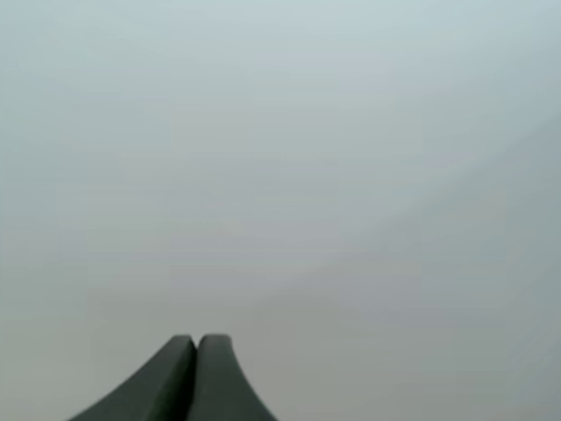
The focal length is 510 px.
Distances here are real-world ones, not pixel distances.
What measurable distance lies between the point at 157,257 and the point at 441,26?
0.36 meters

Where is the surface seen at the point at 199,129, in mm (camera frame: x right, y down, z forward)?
(-81, -81, 508)

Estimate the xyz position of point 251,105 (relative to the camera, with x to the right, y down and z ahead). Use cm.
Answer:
(-3.0, -10.3, 50.3)

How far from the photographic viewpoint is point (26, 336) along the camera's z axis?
1.802 feet

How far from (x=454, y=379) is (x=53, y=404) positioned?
0.44 meters

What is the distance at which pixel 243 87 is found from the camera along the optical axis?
502 millimetres

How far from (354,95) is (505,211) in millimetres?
185

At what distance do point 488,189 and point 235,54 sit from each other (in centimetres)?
27.9

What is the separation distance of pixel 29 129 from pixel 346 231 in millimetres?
344

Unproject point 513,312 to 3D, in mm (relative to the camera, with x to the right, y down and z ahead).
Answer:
(231, 102, 511)

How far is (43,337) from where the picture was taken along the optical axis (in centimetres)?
54.8

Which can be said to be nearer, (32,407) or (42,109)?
(42,109)

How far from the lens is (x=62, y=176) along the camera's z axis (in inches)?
20.56

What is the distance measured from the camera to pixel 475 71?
491 millimetres

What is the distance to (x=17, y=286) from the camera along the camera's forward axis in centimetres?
54.1

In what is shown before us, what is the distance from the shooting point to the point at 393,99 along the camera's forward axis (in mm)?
496

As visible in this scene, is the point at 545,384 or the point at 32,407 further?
the point at 32,407

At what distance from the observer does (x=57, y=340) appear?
0.55 metres

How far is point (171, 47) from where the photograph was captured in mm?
503

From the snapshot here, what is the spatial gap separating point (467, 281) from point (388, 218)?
10.1 centimetres

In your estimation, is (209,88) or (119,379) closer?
(209,88)
